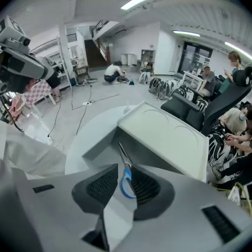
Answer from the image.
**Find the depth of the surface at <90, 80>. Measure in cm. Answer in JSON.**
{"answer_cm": 235.1}

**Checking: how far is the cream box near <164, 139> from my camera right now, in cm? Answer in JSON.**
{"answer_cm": 15.4}

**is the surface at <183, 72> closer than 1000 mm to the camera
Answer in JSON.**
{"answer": false}

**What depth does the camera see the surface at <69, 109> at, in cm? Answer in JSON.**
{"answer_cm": 139.2}

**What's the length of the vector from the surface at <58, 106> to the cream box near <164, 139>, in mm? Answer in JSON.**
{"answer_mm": 2285}

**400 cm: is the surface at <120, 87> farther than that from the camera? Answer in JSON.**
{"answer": false}

